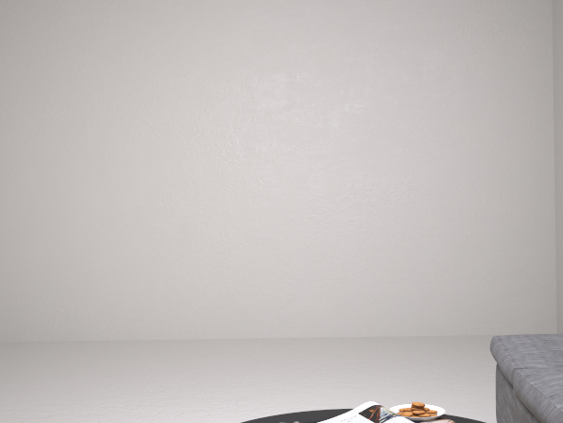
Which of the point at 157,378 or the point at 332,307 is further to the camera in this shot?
the point at 332,307

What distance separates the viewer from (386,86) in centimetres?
689

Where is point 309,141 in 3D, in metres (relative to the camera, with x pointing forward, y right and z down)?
(6.93, 0.23, -0.58)

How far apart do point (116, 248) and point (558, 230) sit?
363cm

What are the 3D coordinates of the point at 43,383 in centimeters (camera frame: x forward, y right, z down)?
(532, -151, 109)

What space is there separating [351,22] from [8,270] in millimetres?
3534

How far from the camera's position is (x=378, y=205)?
690 cm

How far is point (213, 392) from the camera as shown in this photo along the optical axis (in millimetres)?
4955

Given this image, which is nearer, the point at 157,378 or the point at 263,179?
the point at 157,378

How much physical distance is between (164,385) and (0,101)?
10.5 ft

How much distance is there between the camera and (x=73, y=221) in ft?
23.1

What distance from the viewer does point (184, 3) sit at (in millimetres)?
6972

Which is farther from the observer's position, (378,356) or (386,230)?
(386,230)

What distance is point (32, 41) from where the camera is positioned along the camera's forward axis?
704cm

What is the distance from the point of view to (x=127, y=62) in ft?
23.0

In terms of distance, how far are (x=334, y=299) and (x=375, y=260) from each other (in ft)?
1.52

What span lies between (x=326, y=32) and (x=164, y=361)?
2.95 meters

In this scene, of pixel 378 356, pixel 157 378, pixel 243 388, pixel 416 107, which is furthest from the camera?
pixel 416 107

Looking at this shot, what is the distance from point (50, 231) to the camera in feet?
23.1

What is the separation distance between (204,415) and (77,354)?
2289 millimetres

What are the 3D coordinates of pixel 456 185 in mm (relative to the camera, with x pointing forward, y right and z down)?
(6863, 1439, -217)

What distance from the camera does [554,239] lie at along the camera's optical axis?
22.4 feet

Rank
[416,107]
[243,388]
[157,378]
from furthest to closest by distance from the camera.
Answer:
1. [416,107]
2. [157,378]
3. [243,388]
